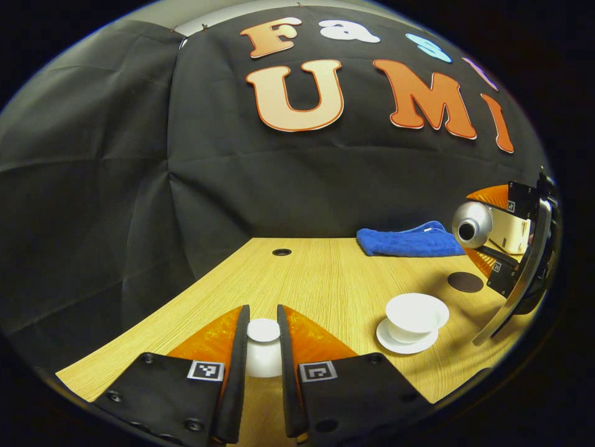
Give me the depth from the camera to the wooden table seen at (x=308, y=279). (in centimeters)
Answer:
42.0 centimeters
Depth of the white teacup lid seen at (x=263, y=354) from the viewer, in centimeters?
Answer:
8.9 centimeters
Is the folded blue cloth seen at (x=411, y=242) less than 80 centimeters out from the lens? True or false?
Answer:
true
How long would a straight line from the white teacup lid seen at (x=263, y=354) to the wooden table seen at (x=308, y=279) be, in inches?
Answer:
13.3 inches
